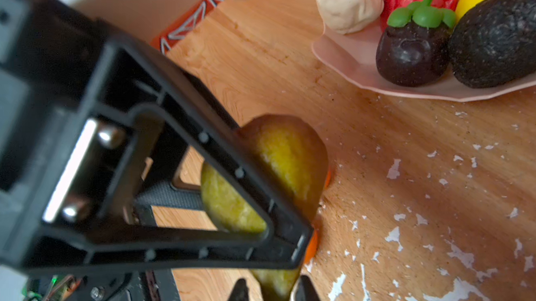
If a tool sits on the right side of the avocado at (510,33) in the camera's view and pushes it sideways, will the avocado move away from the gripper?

no

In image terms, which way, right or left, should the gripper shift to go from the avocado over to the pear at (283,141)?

left

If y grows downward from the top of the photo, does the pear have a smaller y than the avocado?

no

